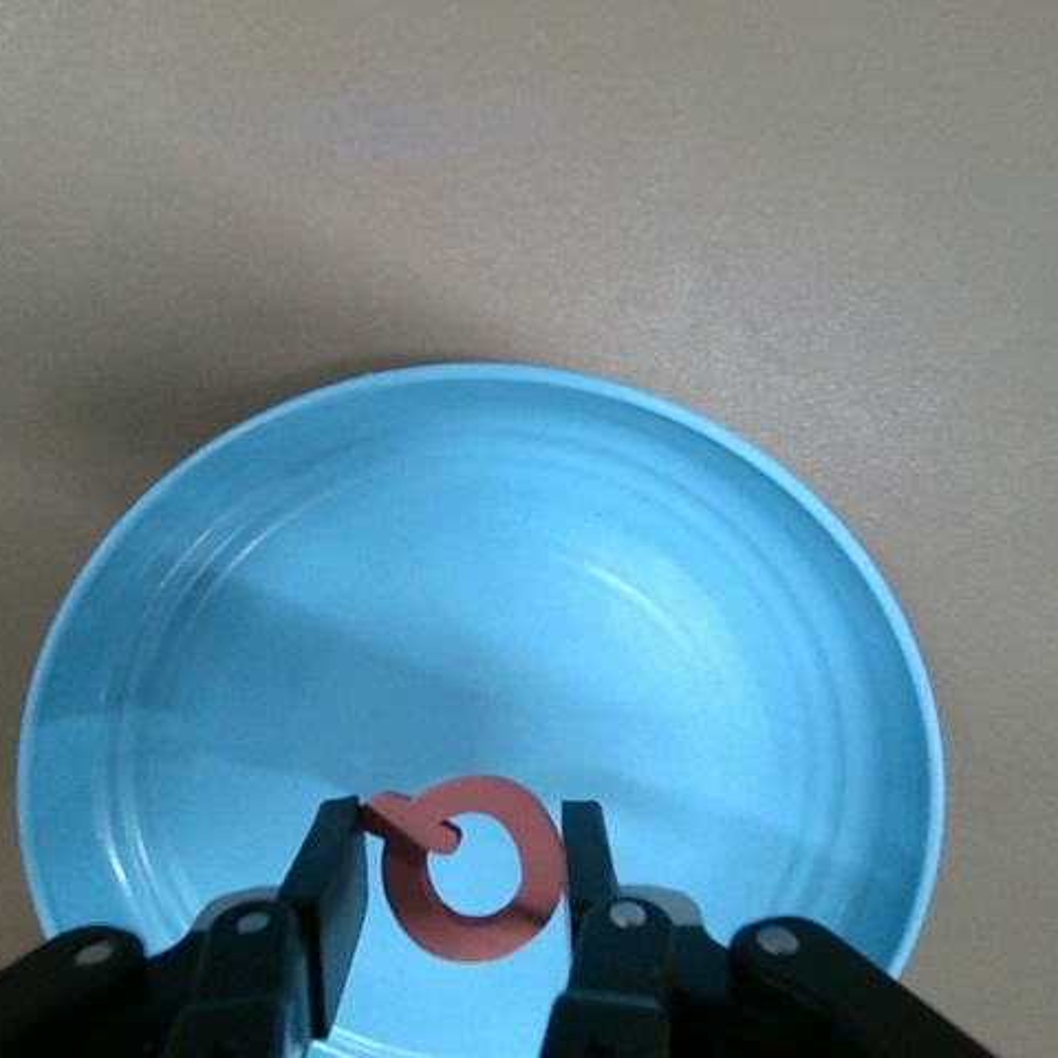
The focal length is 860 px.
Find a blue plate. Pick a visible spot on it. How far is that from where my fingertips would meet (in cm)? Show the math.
Where the fingertips would meet: at (462, 843), depth ~ 16.4 cm
Blue plate: at (428, 574), depth ~ 18.7 cm
Ahead = object depth - fingertip depth = 18.7 - 16.4 = 2.3 cm
Right of the fingertips ~ -0.9 cm
Down from the fingertips ~ -5.1 cm
Straight-line distance = sqrt(ahead**2 + right**2 + down**2) = sqrt(2.3**2 + (-0.9)**2 + (-5.1)**2) = 5.7 cm
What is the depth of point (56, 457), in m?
0.187
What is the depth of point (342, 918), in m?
0.138
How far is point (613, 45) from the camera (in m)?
0.173
